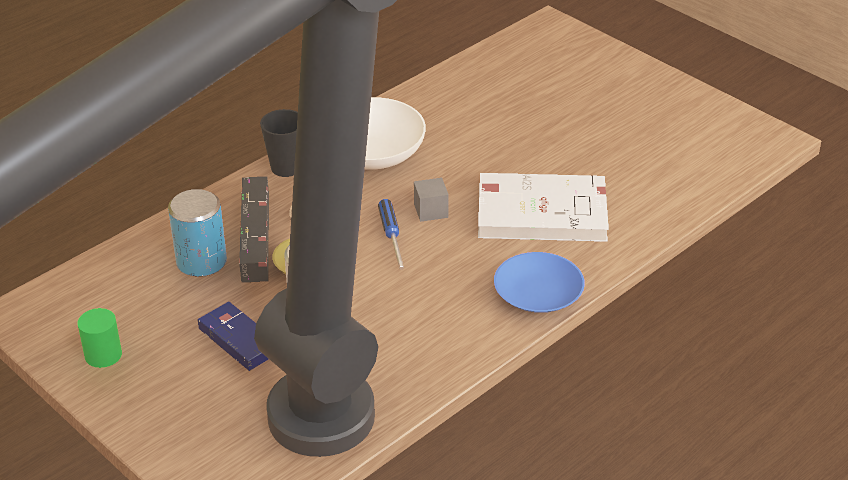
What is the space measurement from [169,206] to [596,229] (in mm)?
625

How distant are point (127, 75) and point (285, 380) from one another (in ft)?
2.136

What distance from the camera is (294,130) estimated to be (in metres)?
2.320

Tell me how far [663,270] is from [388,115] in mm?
1371

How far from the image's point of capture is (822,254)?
11.902ft

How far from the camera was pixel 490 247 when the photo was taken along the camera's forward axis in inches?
85.90

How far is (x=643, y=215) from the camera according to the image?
2238 millimetres

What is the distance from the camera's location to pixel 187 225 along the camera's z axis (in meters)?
2.068

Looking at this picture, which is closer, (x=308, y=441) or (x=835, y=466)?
(x=308, y=441)

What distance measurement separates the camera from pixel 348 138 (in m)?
1.623

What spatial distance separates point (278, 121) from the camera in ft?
7.593

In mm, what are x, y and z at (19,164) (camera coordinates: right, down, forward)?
(-363, -68, 1317)

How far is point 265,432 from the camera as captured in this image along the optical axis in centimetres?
189.7

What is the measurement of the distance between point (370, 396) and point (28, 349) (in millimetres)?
493

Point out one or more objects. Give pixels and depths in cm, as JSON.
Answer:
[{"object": "book", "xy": [542, 207], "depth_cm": 221.7}, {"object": "can", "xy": [197, 232], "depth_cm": 207.7}]

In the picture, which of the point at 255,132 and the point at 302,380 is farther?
the point at 255,132

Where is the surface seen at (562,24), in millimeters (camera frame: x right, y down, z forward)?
(252, -391, 2668)

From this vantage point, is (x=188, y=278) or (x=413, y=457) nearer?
(x=188, y=278)
